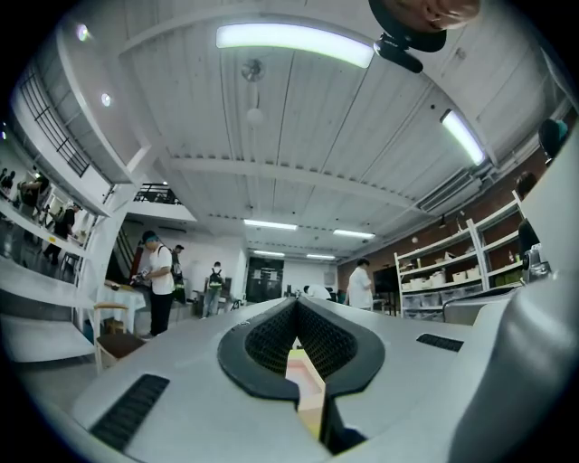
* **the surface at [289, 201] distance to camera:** 2970 mm.
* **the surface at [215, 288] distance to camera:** 3226 mm.
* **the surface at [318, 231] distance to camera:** 4284 mm.
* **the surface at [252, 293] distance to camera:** 4925 mm.
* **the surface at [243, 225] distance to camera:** 4119 mm.
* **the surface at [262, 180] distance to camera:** 2402 mm.
